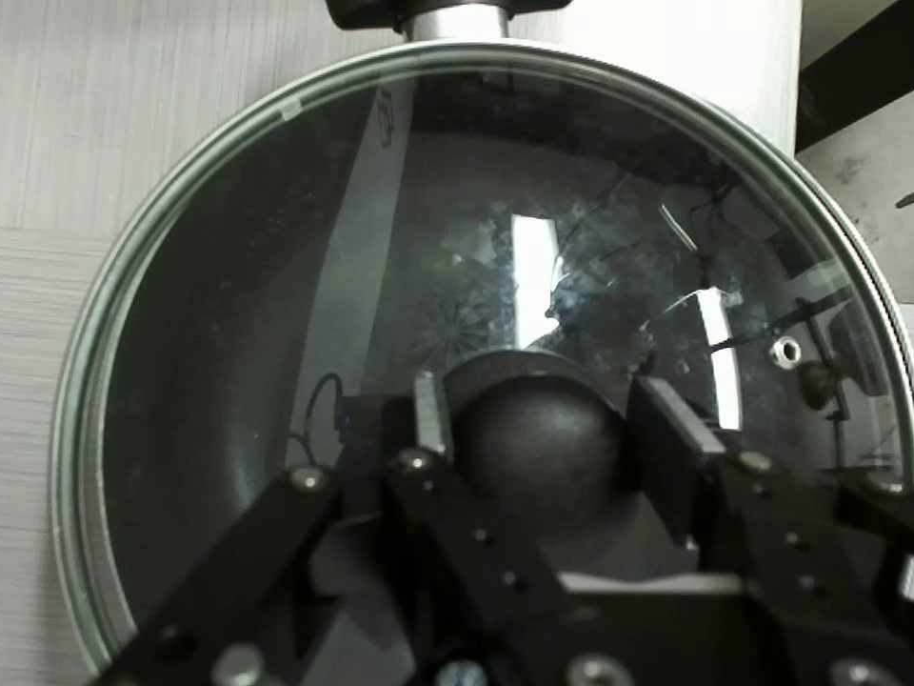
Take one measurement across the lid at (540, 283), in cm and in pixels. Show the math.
Physical span ≈ 21.6 cm
Endpoints: (88, 367), (845, 227)
Apparent span = √((845 − 88)² + (367 − 227)²) = 770 px
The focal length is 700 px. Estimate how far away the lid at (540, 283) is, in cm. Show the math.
Distance = focal length × physical span ÷ apparent span = 700 × 21.6 ÷ 770 = 19.6 cm
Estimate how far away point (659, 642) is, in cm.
8.7
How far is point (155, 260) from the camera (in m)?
0.192
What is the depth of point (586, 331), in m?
0.204
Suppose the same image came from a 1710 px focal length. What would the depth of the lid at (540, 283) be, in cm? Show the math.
Distance = focal length × physical span ÷ apparent span = 1710 × 21.6 ÷ 770 = 48.0 cm
